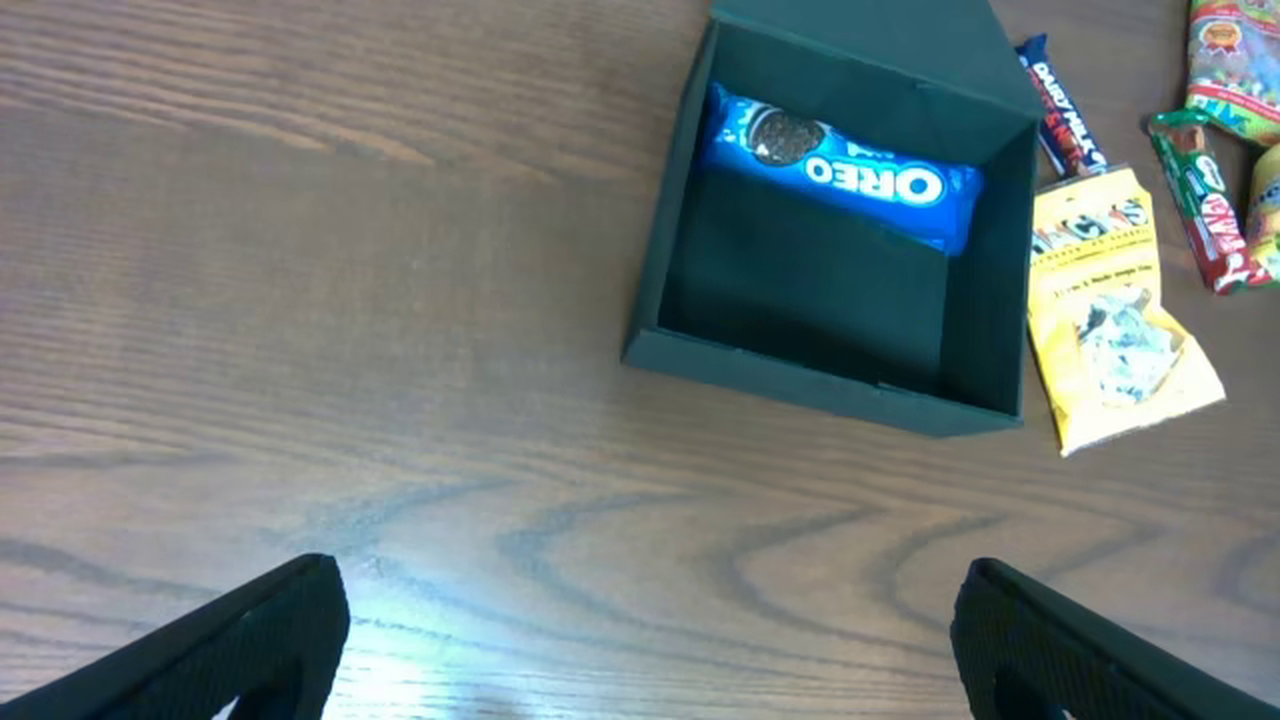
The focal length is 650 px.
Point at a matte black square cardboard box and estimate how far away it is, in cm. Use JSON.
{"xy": [803, 311], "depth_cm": 40.2}
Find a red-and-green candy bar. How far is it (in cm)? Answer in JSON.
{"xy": [1233, 271], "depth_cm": 43.3}
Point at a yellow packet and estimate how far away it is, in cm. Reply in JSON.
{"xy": [1127, 371], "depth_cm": 39.5}
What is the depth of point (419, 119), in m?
0.39
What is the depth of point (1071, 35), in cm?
48.2
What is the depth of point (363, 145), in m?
0.38
